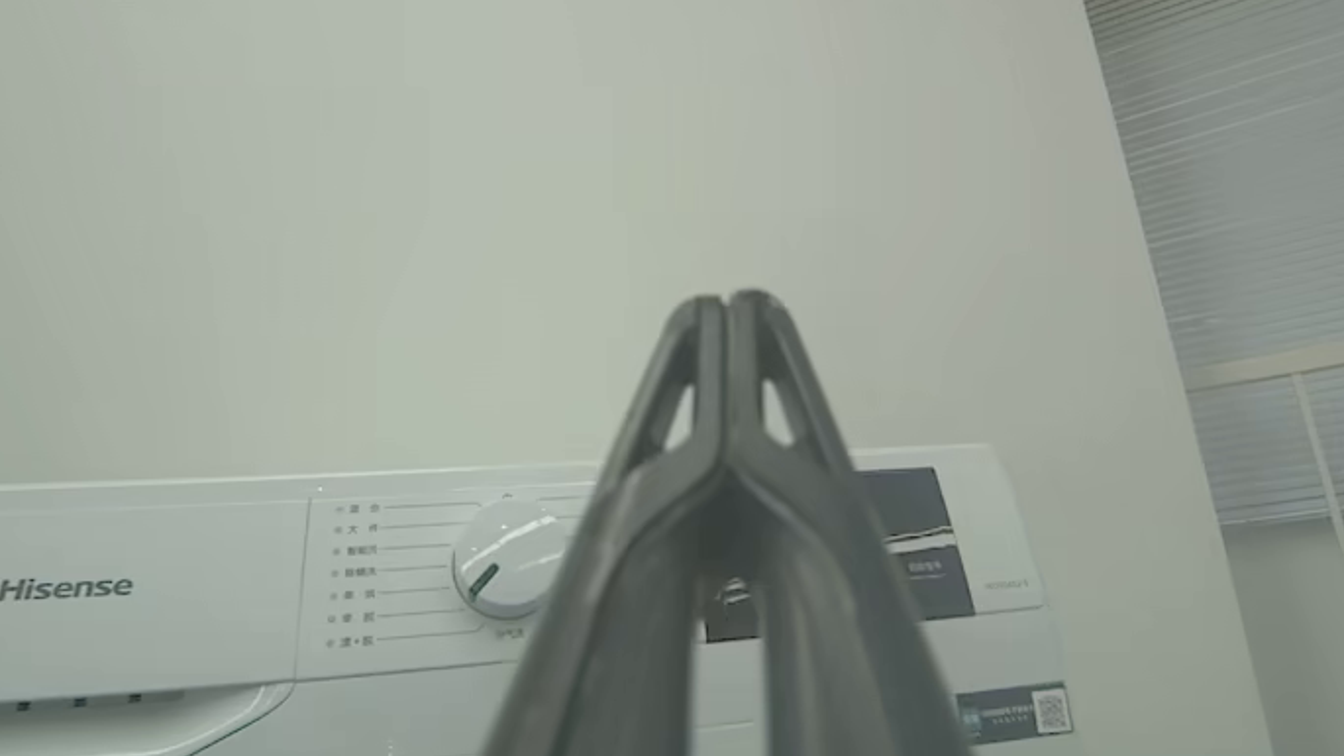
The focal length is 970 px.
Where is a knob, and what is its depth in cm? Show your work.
Position in the image: (513, 542)
Edge pixels: (480, 610), (534, 503)
Span in the image = √((534 - 480)² + (610 - 503)²) = 120 px
Actual span ≈ 5.6 cm
Distance = focal length × actual span / span in the image = 970 × 5.6 / 120 = 45.3 cm
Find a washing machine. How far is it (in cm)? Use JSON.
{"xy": [155, 680], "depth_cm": 42.6}
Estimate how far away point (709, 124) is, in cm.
124.9
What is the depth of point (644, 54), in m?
1.252
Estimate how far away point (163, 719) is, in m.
0.422
